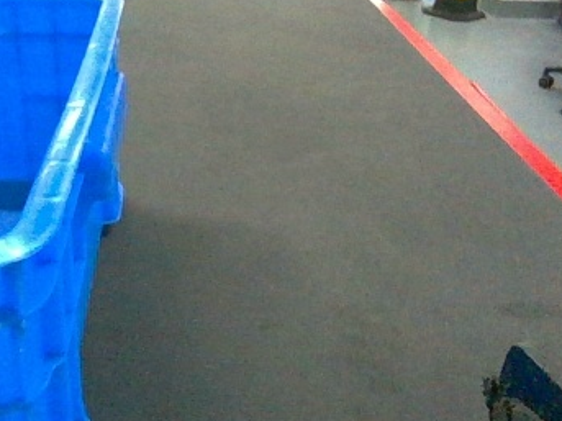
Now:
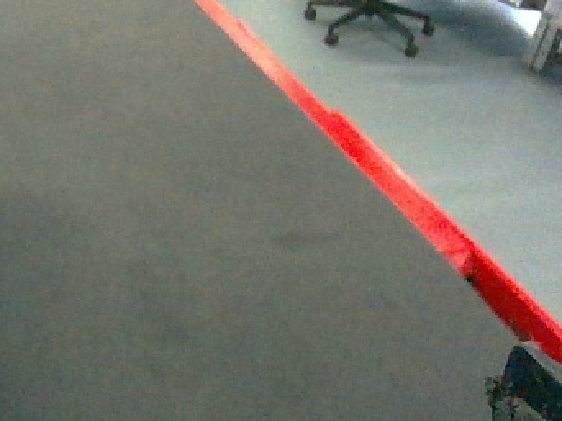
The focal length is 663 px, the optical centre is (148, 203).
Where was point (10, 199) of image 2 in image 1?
[228, 228]
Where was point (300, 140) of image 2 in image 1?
[536, 207]
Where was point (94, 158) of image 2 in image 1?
[311, 200]
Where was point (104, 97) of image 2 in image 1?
[324, 144]
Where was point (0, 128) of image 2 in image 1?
[222, 163]
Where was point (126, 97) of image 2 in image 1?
[347, 146]
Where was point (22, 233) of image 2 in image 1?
[237, 261]
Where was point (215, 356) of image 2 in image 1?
[426, 412]
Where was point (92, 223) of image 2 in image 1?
[306, 262]
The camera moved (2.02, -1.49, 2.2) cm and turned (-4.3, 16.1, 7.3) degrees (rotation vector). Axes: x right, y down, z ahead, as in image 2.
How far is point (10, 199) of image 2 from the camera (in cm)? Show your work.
In image 1: (228, 228)
Lens distortion: small
Corrected for the turn = (228, 228) rotated by (4.3, -16.1, -7.3) degrees = (40, 180)
Parallax in x = 40 - 10 = 30 px
Pixels from centre = 40 - 148 = -108 px
Depth = (focal length · move right - pixels from centre · move ahead) / parallax = (663 · 2.02 - (-108) · 2.2) / 30 = (1339.26 - (-237.6)) / 30 = 1576.86 / 30 = 52.6 cm
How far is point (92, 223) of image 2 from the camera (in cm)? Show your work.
In image 1: (306, 262)
Lens distortion: small
Corrected for the turn = (306, 262) rotated by (4.3, -16.1, -7.3) degrees = (120, 203)
Parallax in x = 120 - 92 = 28 px
Pixels from centre = 120 - 148 = -28 px
Depth = (focal length · move right - pixels from centre · move ahead) / parallax = (663 · 2.02 - (-28) · 2.2) / 28 = (1339.26 - (-61.6)) / 28 = 1400.86 / 28 = 50.0 cm
